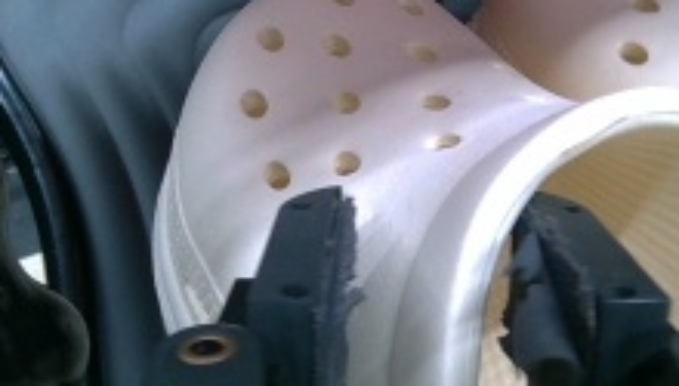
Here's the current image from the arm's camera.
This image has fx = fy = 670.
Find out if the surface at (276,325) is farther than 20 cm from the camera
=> no
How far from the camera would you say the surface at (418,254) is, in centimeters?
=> 8.1 cm
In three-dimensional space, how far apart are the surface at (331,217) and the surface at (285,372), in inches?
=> 1.0 in
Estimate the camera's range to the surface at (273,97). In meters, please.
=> 0.150 m
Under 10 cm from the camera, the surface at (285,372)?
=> yes
